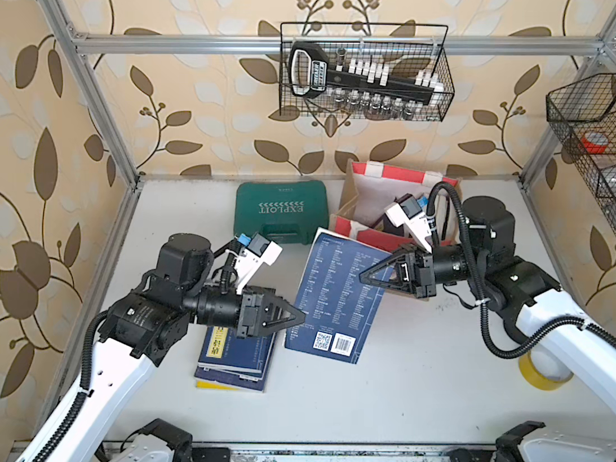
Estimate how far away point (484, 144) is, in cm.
116.4
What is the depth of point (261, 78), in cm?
100.5
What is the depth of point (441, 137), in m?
1.146
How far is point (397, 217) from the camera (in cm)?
61.1
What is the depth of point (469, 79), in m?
1.008
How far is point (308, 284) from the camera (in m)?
0.619
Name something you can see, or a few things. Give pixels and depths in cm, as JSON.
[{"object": "red tape roll", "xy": [594, 141], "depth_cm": 81.5}, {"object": "black socket wrench set", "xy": [318, 73], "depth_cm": 86.7}, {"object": "bottom yellow book", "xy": [209, 385], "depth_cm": 84.0}]
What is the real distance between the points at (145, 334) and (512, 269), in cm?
48.4
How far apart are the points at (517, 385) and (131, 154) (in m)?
1.136
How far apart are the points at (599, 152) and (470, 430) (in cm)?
60.9
